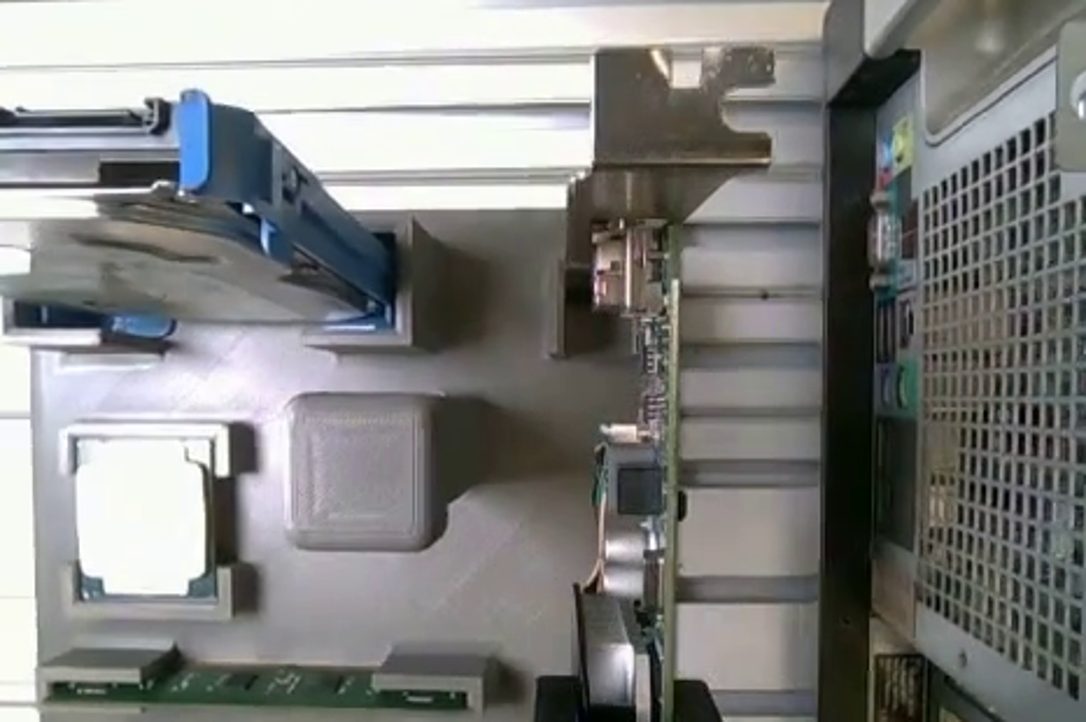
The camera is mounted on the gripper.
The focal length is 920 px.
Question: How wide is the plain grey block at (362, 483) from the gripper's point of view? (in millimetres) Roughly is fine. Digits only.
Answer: 27

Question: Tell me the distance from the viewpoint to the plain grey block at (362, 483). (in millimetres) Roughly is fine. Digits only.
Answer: 166

